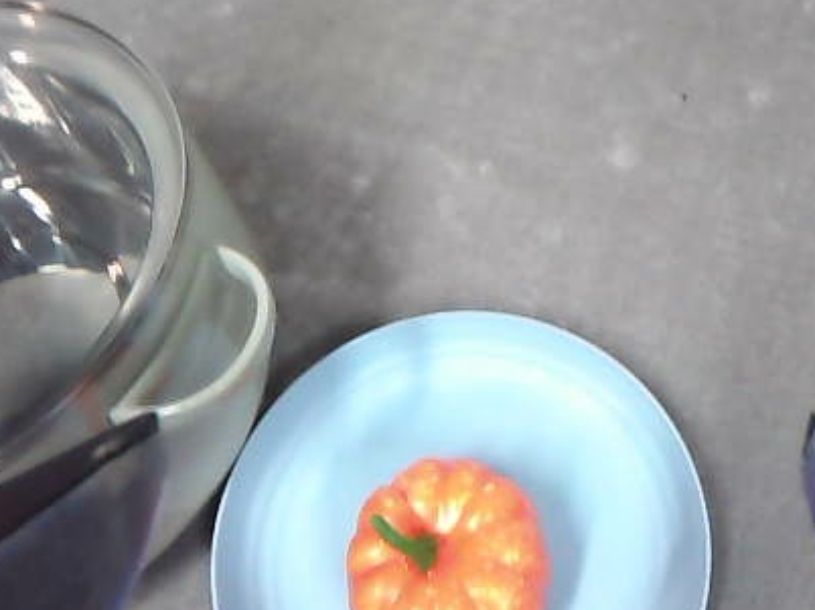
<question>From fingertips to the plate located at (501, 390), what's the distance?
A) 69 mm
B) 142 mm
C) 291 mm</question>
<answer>C)</answer>
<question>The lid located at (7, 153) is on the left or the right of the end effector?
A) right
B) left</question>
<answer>B)</answer>
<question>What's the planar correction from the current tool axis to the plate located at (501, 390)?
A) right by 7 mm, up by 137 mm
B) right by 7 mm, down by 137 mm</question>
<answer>B)</answer>
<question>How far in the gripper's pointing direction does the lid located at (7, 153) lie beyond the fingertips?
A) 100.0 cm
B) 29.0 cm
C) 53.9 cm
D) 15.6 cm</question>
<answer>B)</answer>
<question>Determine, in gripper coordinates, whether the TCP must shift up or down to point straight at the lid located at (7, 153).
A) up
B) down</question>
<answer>B)</answer>
